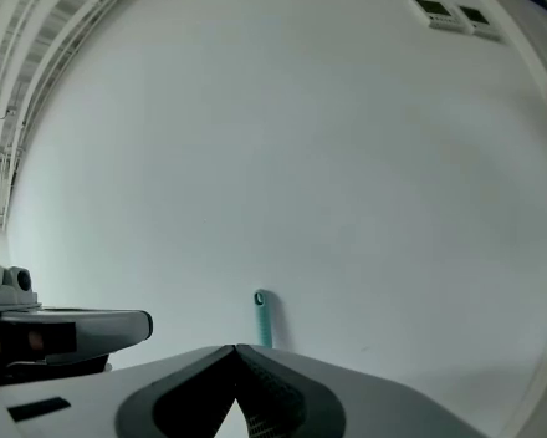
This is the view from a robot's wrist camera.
Distance to the spot at [234, 97] exceeds distance to the spot at [352, 290] by how much?
=> 5.7 cm
Distance to the spot at [159, 121] exceeds distance to the spot at [394, 227] by how much?
=> 8.5 cm
From the camera, how far is the spot at [342, 230]?
=> 27.4 cm
How far apart, point to point, are the spot at [394, 331] and the spot at [413, 253]?
=> 12.3 cm
From this vantage point, how far off is the spot at [413, 253]?
=> 24.8 cm
How far is the spot at [394, 331] from where the picture was taken?
=> 24.5 cm
